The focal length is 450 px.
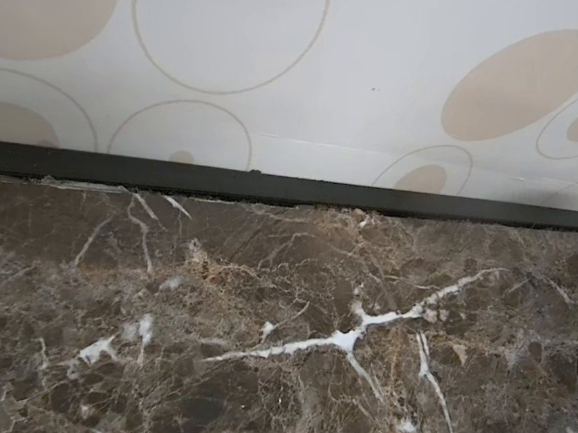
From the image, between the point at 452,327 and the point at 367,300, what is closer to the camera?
the point at 367,300

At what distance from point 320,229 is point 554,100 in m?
0.20

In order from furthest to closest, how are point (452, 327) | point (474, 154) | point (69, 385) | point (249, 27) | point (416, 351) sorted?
point (474, 154) → point (452, 327) → point (416, 351) → point (249, 27) → point (69, 385)

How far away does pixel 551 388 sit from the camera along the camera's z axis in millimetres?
380

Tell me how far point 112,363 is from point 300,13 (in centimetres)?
20.5

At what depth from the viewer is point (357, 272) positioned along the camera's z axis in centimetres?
33.9

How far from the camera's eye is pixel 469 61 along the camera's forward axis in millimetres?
322

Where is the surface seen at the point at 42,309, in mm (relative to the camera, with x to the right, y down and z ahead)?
(-132, 47, 228)

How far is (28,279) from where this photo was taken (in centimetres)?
23.1

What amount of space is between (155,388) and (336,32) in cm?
21.5

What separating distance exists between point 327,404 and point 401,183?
217mm

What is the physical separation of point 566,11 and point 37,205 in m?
0.33

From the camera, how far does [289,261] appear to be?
0.31 m

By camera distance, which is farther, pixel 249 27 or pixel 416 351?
pixel 416 351

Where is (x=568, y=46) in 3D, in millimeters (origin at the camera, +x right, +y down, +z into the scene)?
(181, -102, 327)

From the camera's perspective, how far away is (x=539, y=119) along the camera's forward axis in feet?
1.29

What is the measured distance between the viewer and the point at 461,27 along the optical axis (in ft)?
0.96

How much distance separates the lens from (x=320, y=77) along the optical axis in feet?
0.99

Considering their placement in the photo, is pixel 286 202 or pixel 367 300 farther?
pixel 286 202

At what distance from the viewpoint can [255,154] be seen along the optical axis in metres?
0.35

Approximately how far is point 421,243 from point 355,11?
0.19m

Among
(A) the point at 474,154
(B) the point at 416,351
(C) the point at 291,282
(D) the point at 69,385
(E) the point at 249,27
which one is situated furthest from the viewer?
(A) the point at 474,154

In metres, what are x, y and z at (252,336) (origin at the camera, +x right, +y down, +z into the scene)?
(-0.024, 0.071, 0.277)
